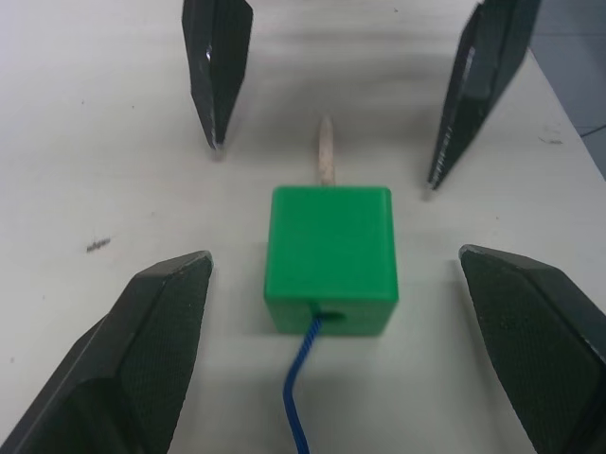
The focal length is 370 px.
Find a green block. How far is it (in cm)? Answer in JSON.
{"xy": [331, 253], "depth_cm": 8.4}
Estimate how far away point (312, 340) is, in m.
0.098
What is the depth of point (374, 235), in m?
0.085
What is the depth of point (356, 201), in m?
0.090
